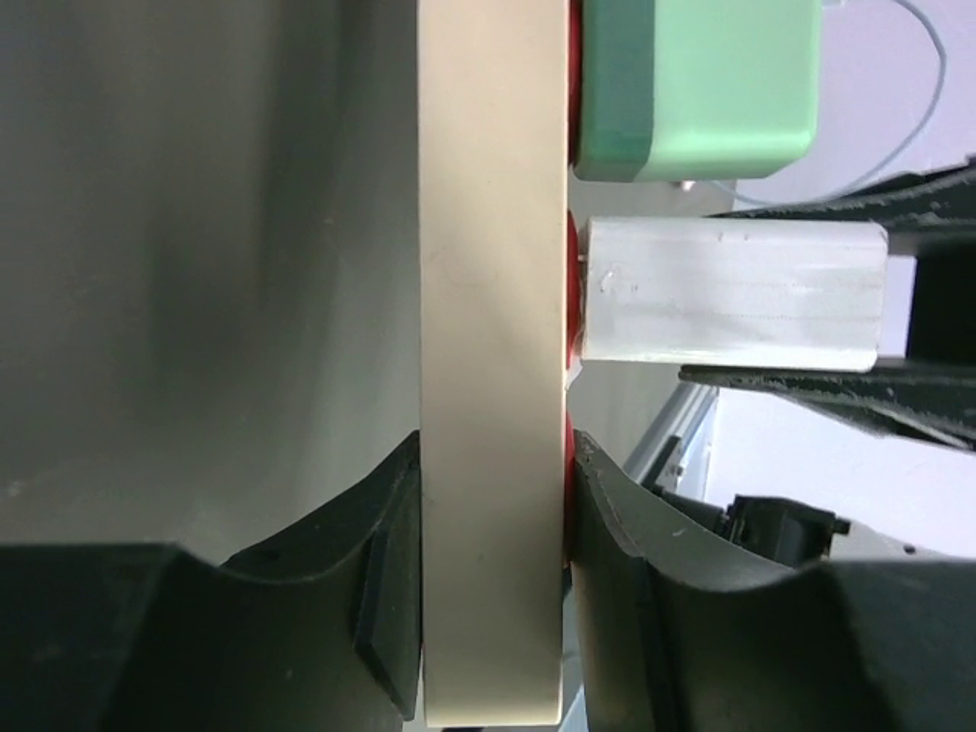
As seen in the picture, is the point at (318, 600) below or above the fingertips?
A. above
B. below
B. below
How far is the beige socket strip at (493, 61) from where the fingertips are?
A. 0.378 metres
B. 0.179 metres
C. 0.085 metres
C. 0.085 metres
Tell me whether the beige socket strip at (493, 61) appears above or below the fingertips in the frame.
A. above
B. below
A. above
